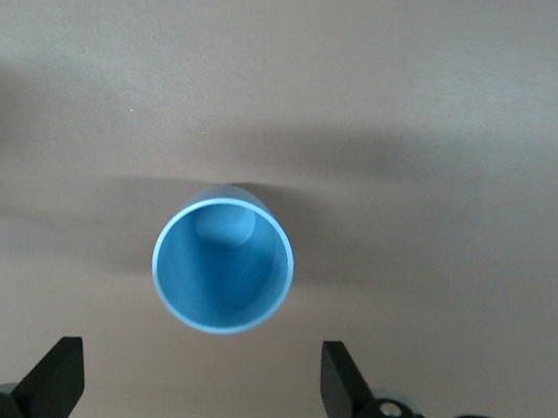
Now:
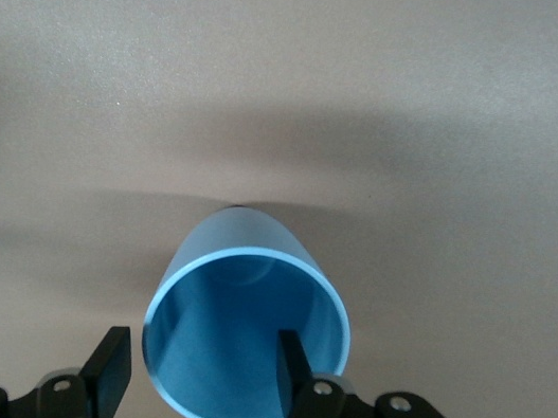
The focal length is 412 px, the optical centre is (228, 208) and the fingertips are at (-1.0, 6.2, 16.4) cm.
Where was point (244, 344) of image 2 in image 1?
[224, 283]
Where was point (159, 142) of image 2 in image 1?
[163, 138]
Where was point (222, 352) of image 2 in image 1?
[211, 289]
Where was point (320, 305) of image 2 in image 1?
[278, 256]
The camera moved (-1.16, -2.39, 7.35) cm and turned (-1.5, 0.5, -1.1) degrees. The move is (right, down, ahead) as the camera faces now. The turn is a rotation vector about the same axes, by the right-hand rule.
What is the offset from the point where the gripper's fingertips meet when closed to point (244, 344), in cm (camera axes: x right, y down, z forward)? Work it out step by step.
Same point in image 1: (224, 283)
Lens distortion: small
Corrected for the turn = (224, 283) rotated by (1.5, -0.5, 1.1) degrees = (219, 272)
Disparity in y = 272 − 344 = -72 px
Pixels from centre = 272 − 208 = 64 px
Depth = (focal length × move down − pixels from centre × move ahead) / disparity = (412 × (-2.39) − 64 × 7.35) / (-72) = (-984.68 − 470.4) / (-72) = -1455.08 / (-72) = 20.2 cm
Right of the camera = (x − centre x) × depth / focal length = (244 − 228) × 20.2 / 412 = 0.8 cm
Down from the camera = (y − centre y) × depth / focal length = (344 − 208) × 20.2 / 412 = 6.7 cm
From the fingertips = (right, down, depth) − fingertips = (0.8, 6.7, 20.2) − (-1.0, 6.2, 16.4) = (1.8, 0.5, 3.8) cm
Would closing now pinch that exact spot? no
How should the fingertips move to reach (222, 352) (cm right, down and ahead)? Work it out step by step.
Same point in image 1: (211, 289)
Lens distortion: small
Corrected for the turn = (211, 289) rotated by (1.5, -0.5, 1.1) degrees = (206, 278)
Disparity in y = 278 − 352 = -74 px
Pixels from centre = 278 − 208 = 70 px
Depth = (focal length × move down − pixels from centre × move ahead) / disparity = (412 × (-2.39) − 70 × 7.35) / (-74) = (-984.68 − 514.5) / (-74) = -1499.18 / (-74) = 20.3 cm
Right of the camera = (x − centre x) × depth / focal length = (222 − 228) × 20.3 / 412 = -0.3 cm
Down from the camera = (y − centre y) × depth / focal length = (352 − 208) × 20.3 / 412 = 7.1 cm
From the fingertips = (right, down, depth) − fingertips = (-0.3, 7.1, 20.3) − (-1.0, 6.2, 16.4) = (0.7, 0.9, 3.9) cm
Would closing now pinch that exact spot? no
